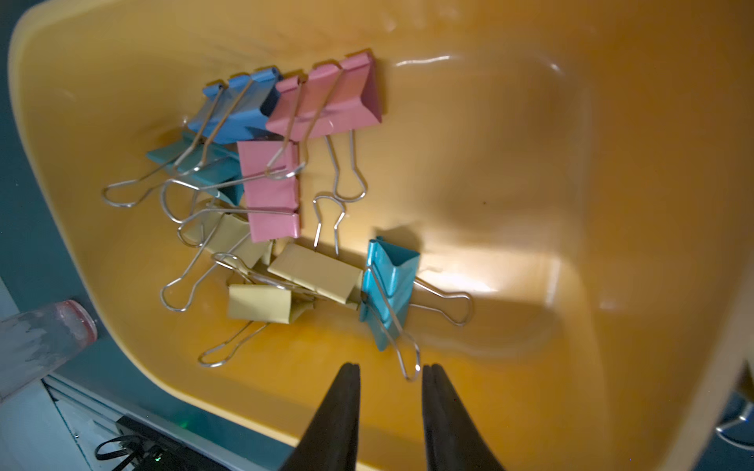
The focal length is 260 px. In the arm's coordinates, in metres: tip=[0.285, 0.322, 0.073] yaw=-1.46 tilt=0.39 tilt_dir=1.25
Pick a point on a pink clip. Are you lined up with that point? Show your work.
Pink clip: pixel (352, 110)
Spot straight below the gripper: (420, 296)
Error right in the image ~ -0.029 m
Error up in the image ~ 0.089 m
Image right, in the arm's axes = (cos(yaw), sin(yaw)) = (cos(-1.46), sin(-1.46)) = (0.111, -0.994)
Image up, in the arm's axes = (-sin(yaw), cos(yaw)) = (0.994, 0.111)
Move = error right * image right + error up * image up = -0.029 * (0.111, -0.994) + 0.089 * (0.994, 0.111) = (0.085, 0.039) m
Goal = tip + move = (0.285, 0.322) + (0.085, 0.039) = (0.370, 0.361) m
Length of the move = sqrt(0.085**2 + 0.039**2) = 0.094 m
Lined up (within 0.02 m)? 0.094 >= 0.02, so no
